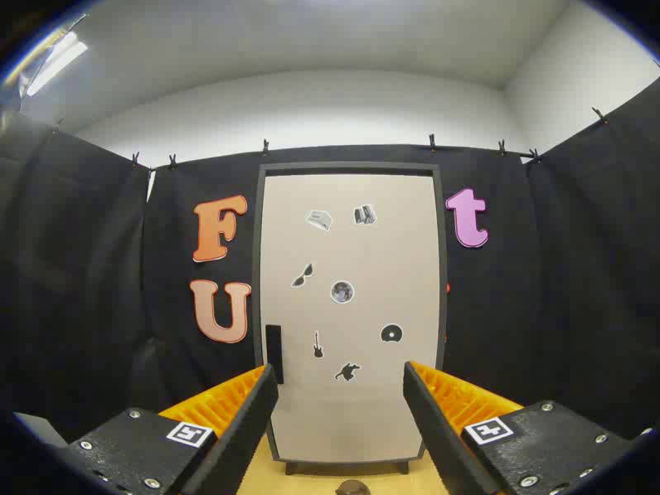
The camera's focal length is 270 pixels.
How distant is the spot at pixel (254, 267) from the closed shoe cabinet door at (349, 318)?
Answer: About 0.208 meters apart.
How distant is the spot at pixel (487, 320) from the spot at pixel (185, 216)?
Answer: About 1.431 meters apart.
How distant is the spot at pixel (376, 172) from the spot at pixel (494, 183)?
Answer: About 0.846 meters apart.
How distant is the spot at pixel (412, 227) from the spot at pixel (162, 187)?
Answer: About 1.287 meters apart.
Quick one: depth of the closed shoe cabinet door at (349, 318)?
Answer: Looks like 0.470 meters.
